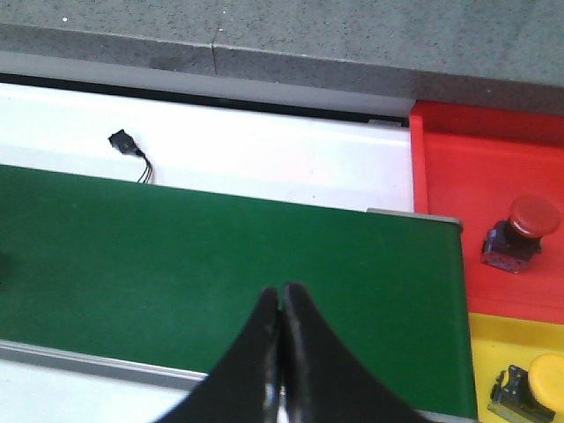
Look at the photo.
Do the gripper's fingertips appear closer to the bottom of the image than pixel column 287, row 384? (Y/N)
N
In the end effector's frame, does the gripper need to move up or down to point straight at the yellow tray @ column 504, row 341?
Down
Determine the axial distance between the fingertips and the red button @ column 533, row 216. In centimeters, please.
22.3 cm
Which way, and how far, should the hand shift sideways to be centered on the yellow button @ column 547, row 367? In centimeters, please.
Right: 17.4 cm
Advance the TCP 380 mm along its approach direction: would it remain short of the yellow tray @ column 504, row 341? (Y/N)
N
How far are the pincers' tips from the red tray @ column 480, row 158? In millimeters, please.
431 mm
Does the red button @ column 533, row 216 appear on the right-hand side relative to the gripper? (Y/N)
Y
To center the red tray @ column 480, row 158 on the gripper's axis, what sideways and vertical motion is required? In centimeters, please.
Right: 22.2 cm, down: 5.2 cm
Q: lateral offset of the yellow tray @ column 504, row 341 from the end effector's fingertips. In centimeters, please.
Right: 18.5 cm
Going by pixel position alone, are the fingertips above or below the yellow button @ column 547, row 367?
Above
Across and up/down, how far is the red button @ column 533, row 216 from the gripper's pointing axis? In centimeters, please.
Right: 20.3 cm, down: 6.3 cm
